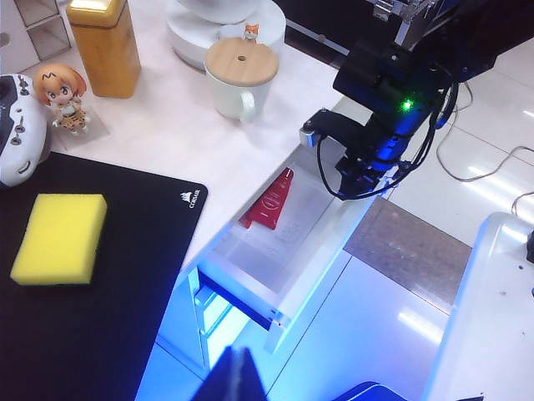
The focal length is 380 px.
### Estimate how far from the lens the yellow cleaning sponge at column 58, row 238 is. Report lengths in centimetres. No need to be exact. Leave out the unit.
40

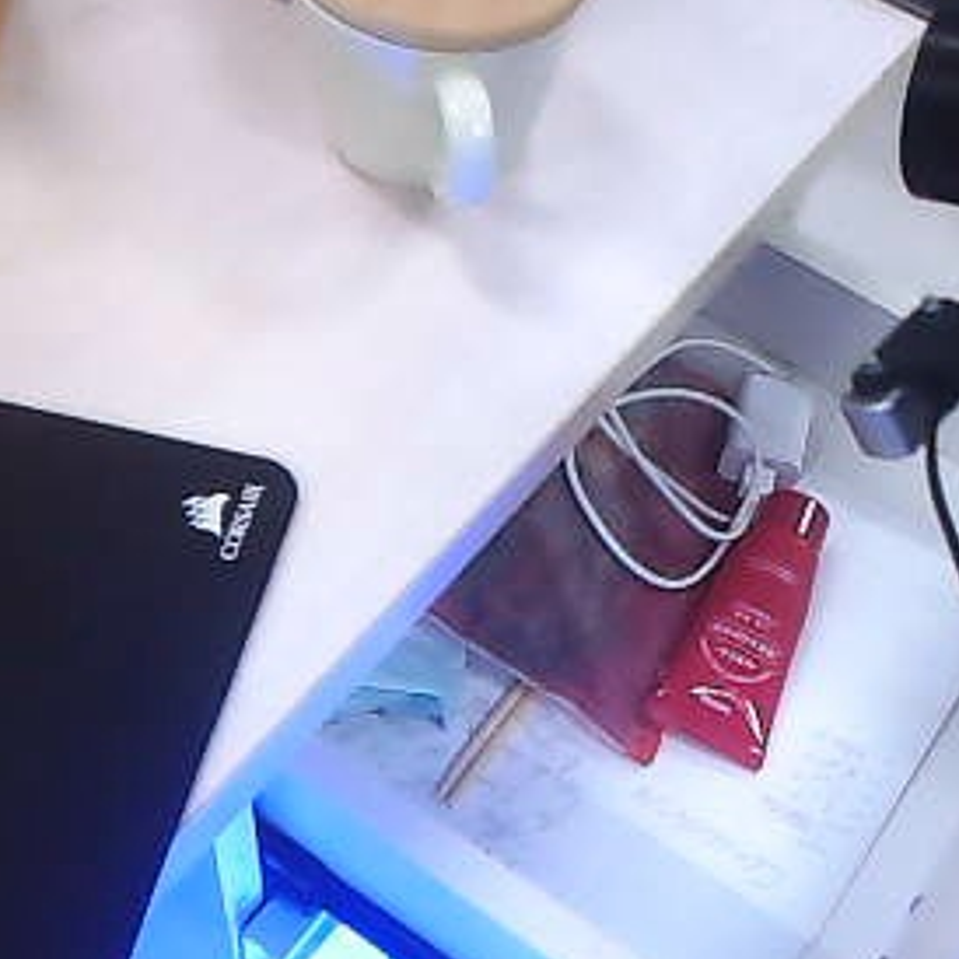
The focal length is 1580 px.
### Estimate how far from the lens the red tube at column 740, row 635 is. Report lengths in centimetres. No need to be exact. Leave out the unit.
66

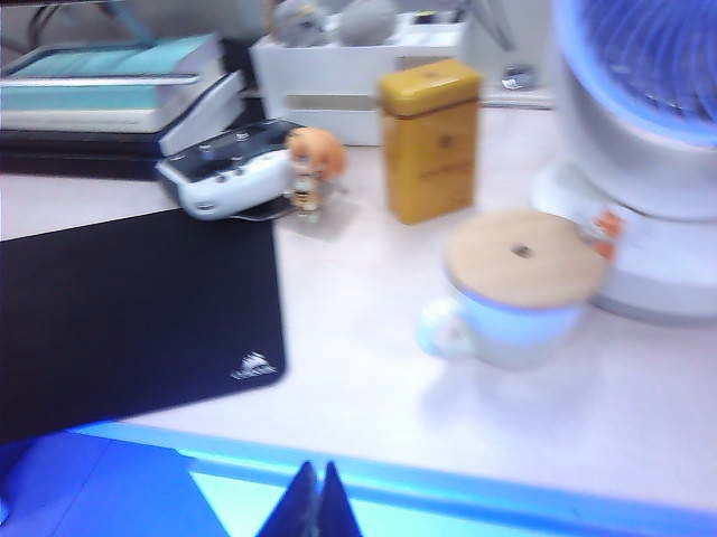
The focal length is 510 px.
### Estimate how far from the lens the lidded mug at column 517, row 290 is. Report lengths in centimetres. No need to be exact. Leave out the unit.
31

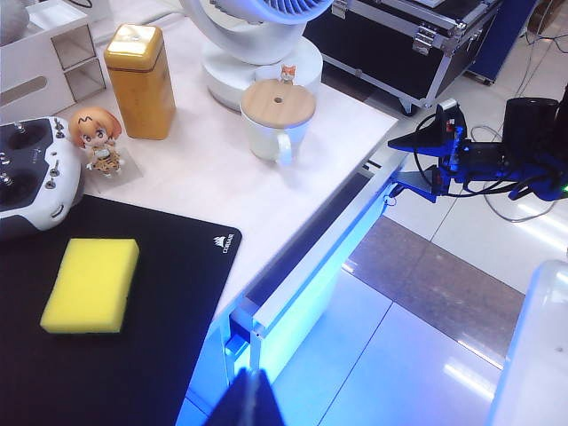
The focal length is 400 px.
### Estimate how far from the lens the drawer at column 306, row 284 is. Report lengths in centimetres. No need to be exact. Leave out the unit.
50

